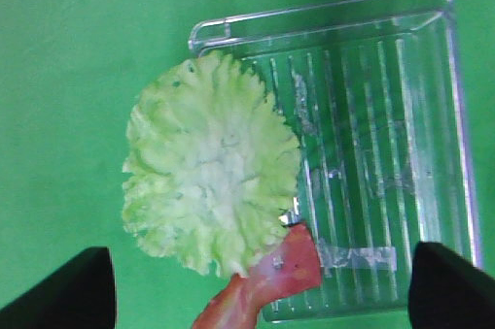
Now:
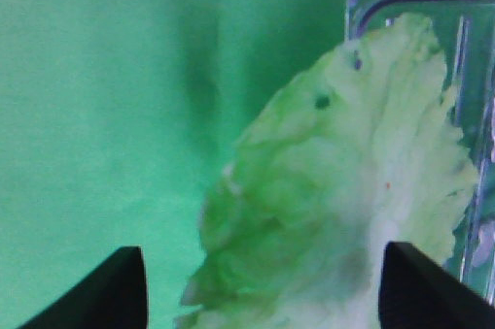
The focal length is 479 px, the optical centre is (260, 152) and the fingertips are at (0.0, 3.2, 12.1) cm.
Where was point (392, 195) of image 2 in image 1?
[238, 142]
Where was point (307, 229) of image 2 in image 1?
[182, 144]
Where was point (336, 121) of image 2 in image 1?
[186, 92]
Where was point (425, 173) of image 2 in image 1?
[264, 137]
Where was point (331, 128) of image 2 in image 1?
[183, 95]
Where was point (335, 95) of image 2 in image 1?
[182, 81]
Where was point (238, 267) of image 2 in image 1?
[149, 156]
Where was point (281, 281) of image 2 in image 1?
[174, 168]
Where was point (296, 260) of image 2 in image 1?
[180, 160]
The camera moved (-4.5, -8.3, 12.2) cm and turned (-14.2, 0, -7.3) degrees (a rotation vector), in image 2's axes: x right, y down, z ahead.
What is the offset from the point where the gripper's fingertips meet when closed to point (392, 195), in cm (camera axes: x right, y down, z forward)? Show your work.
Same point in image 1: (238, 142)
Lens distortion: small
Corrected for the turn = (238, 142) rotated by (14.2, 0, 7.3) degrees = (246, 18)
Shift in y = 18 - 195 = -177 px
Pixels from centre = 18 - 152 = -134 px
Depth = (focal length · move down - pixels from centre · move ahead) / shift = (479 · (-8.3) - (-134) · 12.2) / (-177) = (-3975.7 - (-1634.8)) / (-177) = -2340.9 / (-177) = 13.2 cm
Right of the camera = (x - centre x) · depth / focal length = (392 - 260) · 13.2 / 479 = 3.6 cm
Down from the camera = (y - centre y) · depth / focal length = (195 - 152) · 13.2 / 479 = 1.2 cm
From the fingertips = (right, down, depth) - fingertips = (3.6, 1.2, 13.2) - (0.0, 3.2, 12.1) = (3.6, -2.0, 1.1) cm
Between the fingers? no
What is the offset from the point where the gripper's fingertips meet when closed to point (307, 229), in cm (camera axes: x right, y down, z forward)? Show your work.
Same point in image 1: (182, 144)
Lens distortion: small
Corrected for the turn = (182, 144) rotated by (14.2, 0, 7.3) degrees = (188, 12)
Shift in y = 12 - 229 = -217 px
Pixels from centre = 12 - 152 = -140 px
Depth = (focal length · move down - pixels from centre · move ahead) / shift = (479 · (-8.3) - (-140) · 12.2) / (-217) = (-3975.7 - (-1708)) / (-217) = -2267.7 / (-217) = 10.5 cm
Right of the camera = (x - centre x) · depth / focal length = (307 - 260) · 10.5 / 479 = 1.0 cm
Down from the camera = (y - centre y) · depth / focal length = (229 - 152) · 10.5 / 479 = 1.7 cm
From the fingertips = (right, down, depth) - fingertips = (1.0, 1.7, 10.5) - (0.0, 3.2, 12.1) = (1.0, -1.5, -1.6) cm
Between the fingers? no
